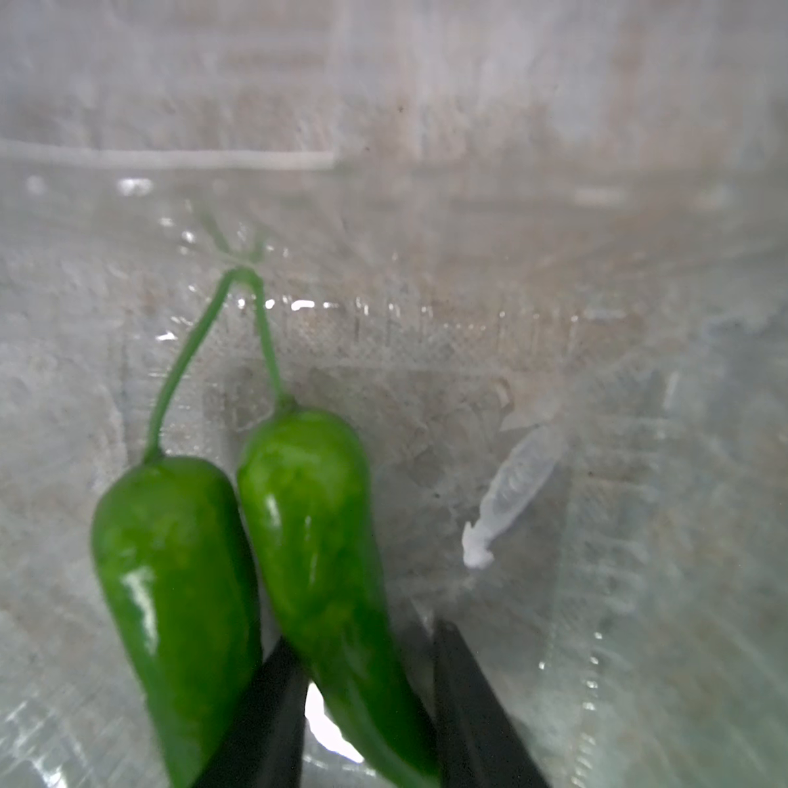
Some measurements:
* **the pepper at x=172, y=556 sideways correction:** 3 centimeters to the left
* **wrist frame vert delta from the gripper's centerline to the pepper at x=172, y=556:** 3 centimeters up
